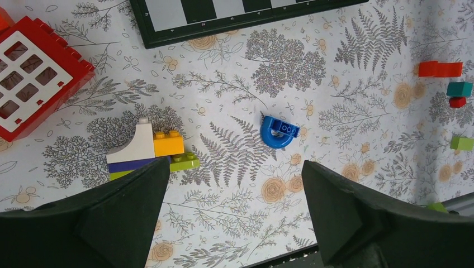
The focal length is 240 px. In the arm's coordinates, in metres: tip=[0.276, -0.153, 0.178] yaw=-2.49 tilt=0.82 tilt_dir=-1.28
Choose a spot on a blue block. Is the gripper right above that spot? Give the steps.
Blue block: at (279, 142)
Spot straight below the gripper: (189, 135)
Offset right in the picture ≈ 0.122 m
Offset up in the picture ≈ -0.012 m
Picture right, in the arm's axes = (cos(yaw), sin(yaw)) = (cos(-2.49), sin(-2.49)) = (-0.795, -0.606)
Picture up, in the arm's axes = (-sin(yaw), cos(yaw)) = (0.606, -0.795)
Move = offset right * picture right + offset up * picture up = 0.122 * (-0.795, -0.606) + (-0.012) * (0.606, -0.795) = (-0.104, -0.064) m
New position = tip + move = (0.276, -0.153) + (-0.104, -0.064) = (0.172, -0.217) m
Length of the move = sqrt((-0.104)^2 + (-0.064)^2) = 0.122 m
Lined up (within 0.02 m)? 0.122 >= 0.02, so no
